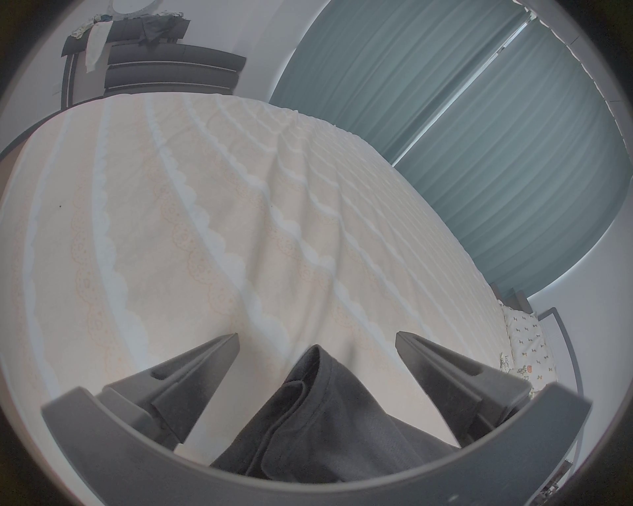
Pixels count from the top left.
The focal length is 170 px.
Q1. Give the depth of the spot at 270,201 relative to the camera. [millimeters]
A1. 175 millimeters

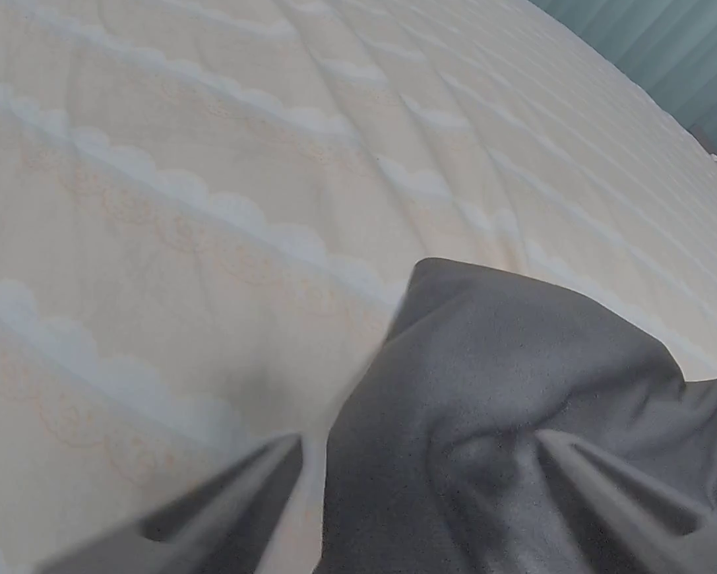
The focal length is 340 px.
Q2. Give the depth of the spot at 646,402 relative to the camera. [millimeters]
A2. 157 millimeters

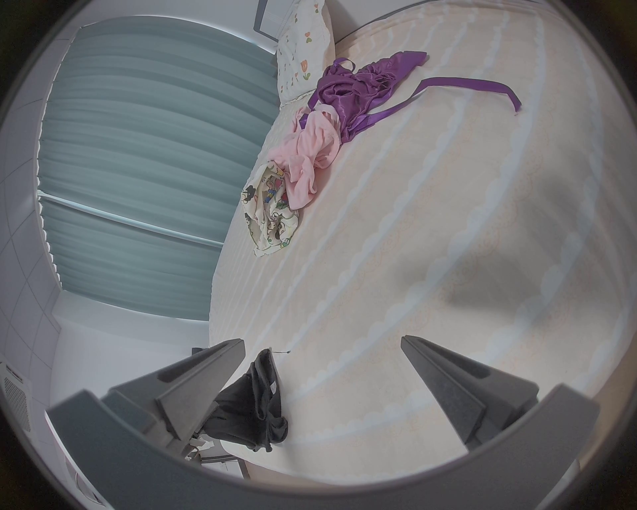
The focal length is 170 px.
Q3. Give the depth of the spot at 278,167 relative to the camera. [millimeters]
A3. 306 millimeters

